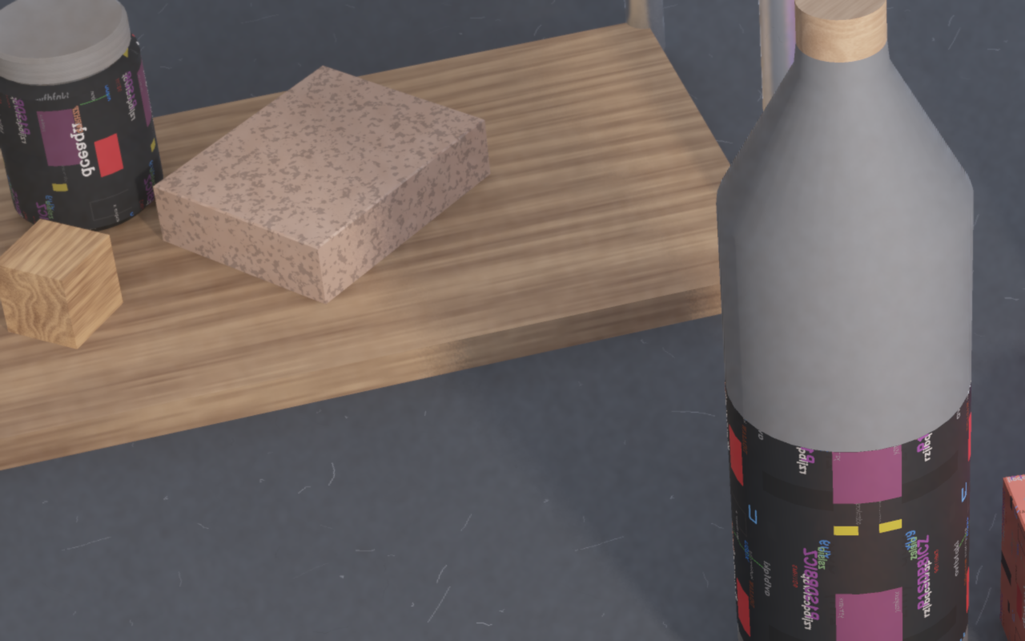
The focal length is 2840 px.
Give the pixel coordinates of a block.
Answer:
(58, 284)

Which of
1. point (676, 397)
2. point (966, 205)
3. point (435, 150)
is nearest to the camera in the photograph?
point (966, 205)

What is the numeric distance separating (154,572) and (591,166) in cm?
32.7

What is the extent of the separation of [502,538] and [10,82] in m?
0.340

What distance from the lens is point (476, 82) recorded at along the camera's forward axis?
1.474 m

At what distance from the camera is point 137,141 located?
1374 mm

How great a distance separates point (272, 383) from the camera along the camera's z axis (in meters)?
1.282

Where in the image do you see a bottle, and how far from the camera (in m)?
(847, 349), 0.962 m

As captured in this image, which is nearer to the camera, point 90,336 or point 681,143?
point 90,336

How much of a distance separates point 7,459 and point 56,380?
0.046m

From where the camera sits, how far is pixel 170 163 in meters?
1.435

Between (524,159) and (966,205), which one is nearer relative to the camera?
(966,205)

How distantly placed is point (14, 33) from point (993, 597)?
0.537 m

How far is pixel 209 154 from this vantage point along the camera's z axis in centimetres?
137.7

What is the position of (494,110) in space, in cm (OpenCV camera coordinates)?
(-0.9, -10.7, 145.0)

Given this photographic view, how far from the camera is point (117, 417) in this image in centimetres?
127.2

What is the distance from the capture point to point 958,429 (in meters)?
1.007

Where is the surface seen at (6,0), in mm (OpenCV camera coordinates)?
(-288, -182, 1622)

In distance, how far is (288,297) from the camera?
1332 millimetres
